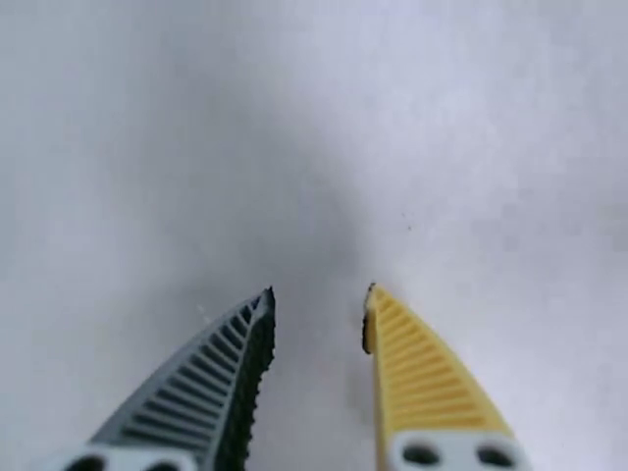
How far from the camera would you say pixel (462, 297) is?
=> 15.4 centimeters
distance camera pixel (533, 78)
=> 14.9 centimeters
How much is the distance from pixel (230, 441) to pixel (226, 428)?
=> 0.3 centimeters
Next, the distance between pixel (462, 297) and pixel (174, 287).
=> 10.6 centimeters
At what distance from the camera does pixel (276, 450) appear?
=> 16.5 centimeters
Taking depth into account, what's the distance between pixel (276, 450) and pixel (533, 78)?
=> 15.9 centimeters
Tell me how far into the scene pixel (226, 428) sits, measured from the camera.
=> 8.6 centimeters
